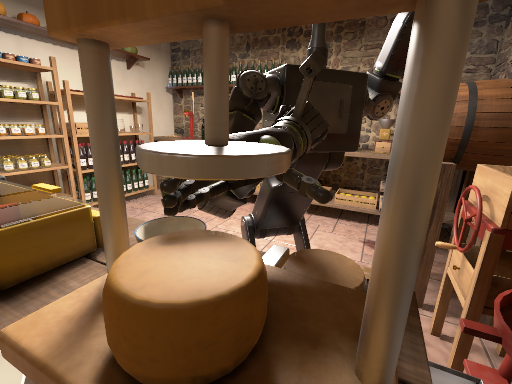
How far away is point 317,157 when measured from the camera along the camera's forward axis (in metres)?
0.84

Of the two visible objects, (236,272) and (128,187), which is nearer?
(236,272)

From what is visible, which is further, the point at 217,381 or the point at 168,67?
the point at 168,67

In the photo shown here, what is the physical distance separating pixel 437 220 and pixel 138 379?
5.760 ft

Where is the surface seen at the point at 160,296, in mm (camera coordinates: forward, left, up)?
(137, 51, -56)

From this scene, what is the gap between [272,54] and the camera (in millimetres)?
3504

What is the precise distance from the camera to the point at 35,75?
8.662ft

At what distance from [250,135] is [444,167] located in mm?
1535

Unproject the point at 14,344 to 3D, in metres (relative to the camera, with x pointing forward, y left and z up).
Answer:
(0.174, 0.163, -0.103)

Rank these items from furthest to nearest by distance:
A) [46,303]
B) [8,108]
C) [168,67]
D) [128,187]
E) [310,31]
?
[168,67], [128,187], [310,31], [8,108], [46,303]

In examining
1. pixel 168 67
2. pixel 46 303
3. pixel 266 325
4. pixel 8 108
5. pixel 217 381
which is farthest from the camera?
pixel 168 67

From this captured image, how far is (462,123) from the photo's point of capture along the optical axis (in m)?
1.35

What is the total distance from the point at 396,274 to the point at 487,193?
4.199 ft

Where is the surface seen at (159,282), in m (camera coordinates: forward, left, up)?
(0.149, 0.056, -0.052)

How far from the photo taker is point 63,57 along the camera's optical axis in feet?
9.41

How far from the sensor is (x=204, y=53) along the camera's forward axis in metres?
0.15

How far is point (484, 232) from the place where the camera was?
97.5cm

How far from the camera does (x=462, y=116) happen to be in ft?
4.43

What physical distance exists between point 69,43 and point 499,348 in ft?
14.48

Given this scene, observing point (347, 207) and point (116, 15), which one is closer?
point (116, 15)

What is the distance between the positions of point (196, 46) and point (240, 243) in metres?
4.53

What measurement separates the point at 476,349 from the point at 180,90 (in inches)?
177.30

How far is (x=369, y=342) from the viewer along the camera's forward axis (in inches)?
5.76
